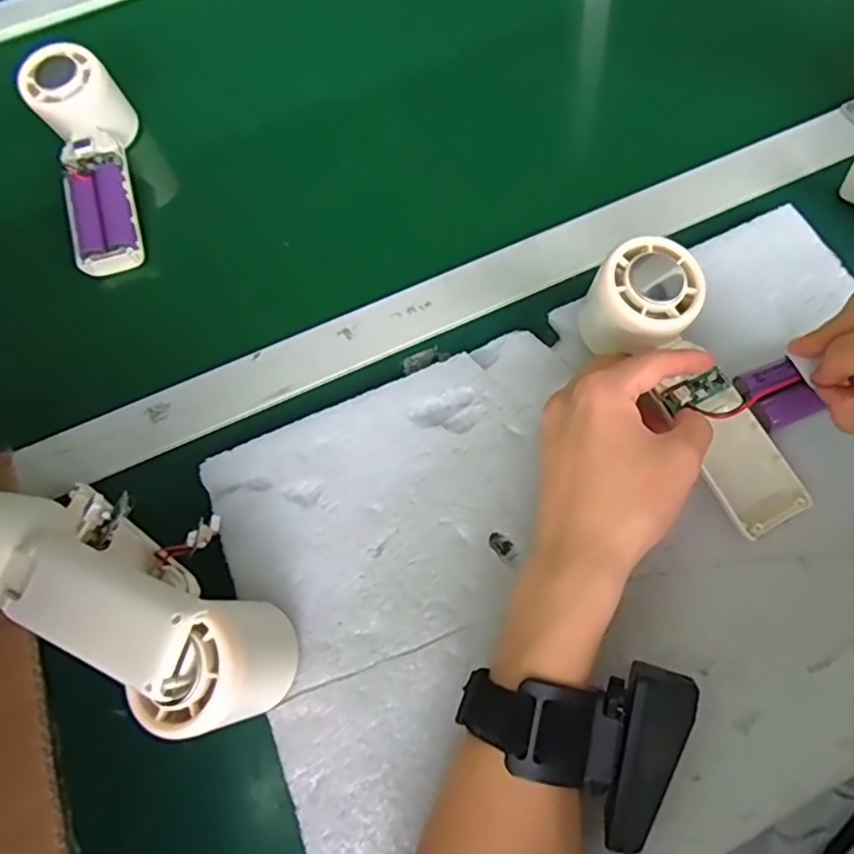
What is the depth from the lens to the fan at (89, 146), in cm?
43.2
